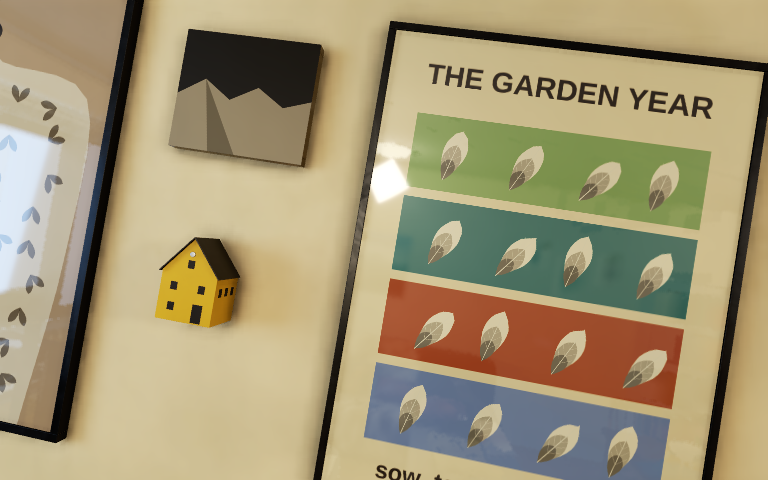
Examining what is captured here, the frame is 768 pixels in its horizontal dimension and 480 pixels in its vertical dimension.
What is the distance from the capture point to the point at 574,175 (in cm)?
61.0

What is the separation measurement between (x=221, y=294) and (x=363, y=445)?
30.9 centimetres

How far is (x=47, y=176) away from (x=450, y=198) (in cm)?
65.7

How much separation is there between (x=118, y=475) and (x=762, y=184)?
1.082 metres

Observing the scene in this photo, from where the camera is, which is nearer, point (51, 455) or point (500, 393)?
point (500, 393)

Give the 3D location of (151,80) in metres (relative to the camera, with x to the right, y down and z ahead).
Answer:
(-0.387, -0.265, 0.696)

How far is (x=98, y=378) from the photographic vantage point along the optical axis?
27.05 inches

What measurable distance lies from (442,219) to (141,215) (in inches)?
19.35

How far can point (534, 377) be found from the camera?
606mm

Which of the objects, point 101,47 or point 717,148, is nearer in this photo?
point 717,148

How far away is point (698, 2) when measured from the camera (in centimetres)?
61.9

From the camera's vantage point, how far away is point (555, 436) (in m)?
0.601

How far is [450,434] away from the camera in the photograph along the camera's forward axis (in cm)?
61.5

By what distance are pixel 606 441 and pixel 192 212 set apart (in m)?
0.715

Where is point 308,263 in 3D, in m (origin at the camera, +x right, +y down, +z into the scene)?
(-0.119, 0.037, 0.661)

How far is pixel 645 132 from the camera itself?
60.2 cm

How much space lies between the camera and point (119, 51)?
680mm

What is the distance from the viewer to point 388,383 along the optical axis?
2.052ft

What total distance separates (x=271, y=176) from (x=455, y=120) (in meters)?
0.301

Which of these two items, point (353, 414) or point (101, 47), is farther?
point (101, 47)

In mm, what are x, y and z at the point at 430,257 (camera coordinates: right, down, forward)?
(70, 26, 625)
